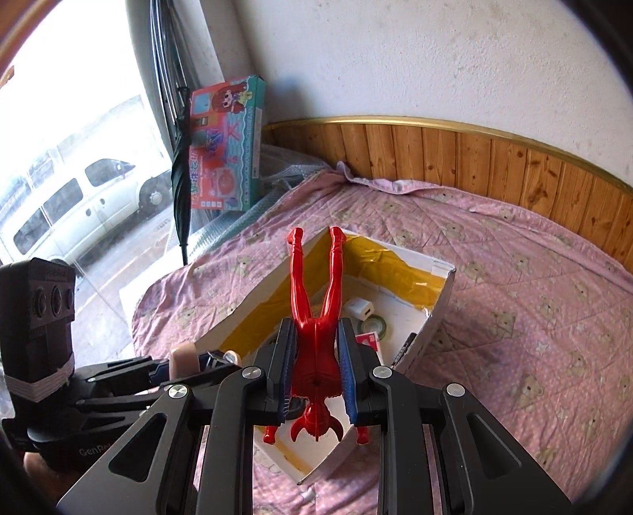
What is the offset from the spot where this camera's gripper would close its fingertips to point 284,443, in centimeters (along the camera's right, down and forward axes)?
(-4.0, 21.3, 14.1)

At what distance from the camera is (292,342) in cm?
10.3

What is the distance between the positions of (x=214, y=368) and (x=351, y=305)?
0.295 m

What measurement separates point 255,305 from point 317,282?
13.6cm

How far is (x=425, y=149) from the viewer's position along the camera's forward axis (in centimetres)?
54.2

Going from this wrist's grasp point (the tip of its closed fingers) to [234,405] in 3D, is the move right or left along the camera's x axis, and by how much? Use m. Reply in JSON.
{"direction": "left", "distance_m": 0.025}

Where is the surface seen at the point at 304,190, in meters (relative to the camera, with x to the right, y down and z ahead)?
(-0.026, -0.219, 0.718)

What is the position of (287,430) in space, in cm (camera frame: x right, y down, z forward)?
(-3.6, 23.5, 28.4)

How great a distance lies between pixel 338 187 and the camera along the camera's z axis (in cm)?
75.2

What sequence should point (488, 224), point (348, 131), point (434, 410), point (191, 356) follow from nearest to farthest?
point (434, 410) < point (191, 356) < point (488, 224) < point (348, 131)

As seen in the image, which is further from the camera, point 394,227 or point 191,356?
point 394,227

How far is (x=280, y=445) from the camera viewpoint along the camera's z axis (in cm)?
24.1

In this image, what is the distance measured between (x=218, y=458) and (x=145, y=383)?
140mm

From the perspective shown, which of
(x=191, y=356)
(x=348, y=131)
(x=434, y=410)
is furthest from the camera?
(x=348, y=131)

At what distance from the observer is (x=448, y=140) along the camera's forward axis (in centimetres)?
47.6

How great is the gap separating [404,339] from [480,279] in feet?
0.632

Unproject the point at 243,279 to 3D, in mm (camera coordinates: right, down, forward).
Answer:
(-160, 38, 548)

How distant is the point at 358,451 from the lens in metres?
0.243

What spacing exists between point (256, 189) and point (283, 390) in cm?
79.8

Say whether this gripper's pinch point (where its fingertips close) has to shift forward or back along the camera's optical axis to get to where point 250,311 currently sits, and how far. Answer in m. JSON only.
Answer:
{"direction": "forward", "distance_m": 0.222}

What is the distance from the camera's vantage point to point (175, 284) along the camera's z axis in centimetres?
56.0

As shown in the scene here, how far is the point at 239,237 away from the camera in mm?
689

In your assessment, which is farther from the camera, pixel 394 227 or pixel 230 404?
pixel 394 227

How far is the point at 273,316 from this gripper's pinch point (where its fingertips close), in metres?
0.274

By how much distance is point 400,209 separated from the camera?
1.943 ft

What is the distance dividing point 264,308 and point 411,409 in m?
0.329

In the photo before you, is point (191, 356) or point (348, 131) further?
point (348, 131)
